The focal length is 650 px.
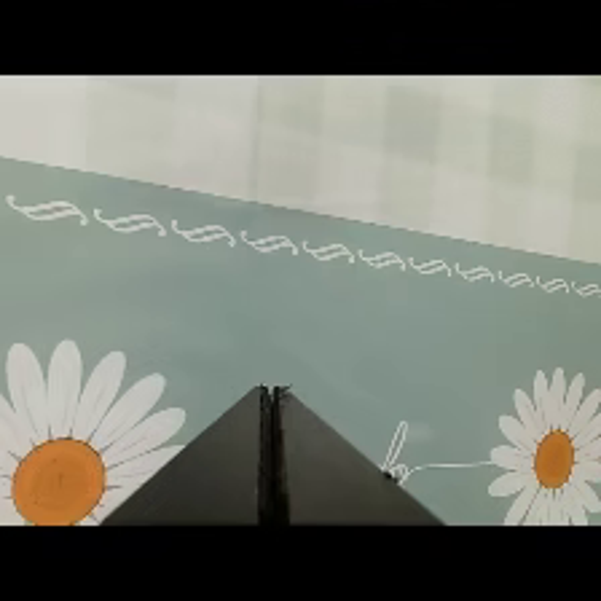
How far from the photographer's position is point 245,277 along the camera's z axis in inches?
12.11

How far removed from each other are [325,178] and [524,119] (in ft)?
0.504

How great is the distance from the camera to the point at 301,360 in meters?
0.324

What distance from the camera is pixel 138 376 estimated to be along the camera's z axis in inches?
11.14

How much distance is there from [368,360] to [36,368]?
0.551 feet

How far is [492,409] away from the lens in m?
0.390

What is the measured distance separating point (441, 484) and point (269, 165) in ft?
0.674

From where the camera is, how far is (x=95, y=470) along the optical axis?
0.901 feet

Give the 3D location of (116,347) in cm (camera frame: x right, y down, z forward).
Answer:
(-7.0, 1.6, 27.8)

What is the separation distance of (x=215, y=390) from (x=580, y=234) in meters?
0.275

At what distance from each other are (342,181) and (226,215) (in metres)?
0.069

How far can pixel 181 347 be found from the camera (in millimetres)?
293

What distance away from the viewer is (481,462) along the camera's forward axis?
1.268 feet

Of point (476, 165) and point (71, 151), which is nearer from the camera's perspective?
point (71, 151)

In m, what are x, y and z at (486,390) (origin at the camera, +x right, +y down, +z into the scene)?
(0.124, 0.048, 0.387)

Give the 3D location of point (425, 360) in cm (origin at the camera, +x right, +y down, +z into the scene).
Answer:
(8.2, 2.8, 36.3)

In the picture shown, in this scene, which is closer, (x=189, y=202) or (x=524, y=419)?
(x=189, y=202)

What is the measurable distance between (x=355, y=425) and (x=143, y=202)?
15.8cm

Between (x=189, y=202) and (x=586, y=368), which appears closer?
(x=189, y=202)

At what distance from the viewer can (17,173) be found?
25.7cm

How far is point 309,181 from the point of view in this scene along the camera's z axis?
0.324 m
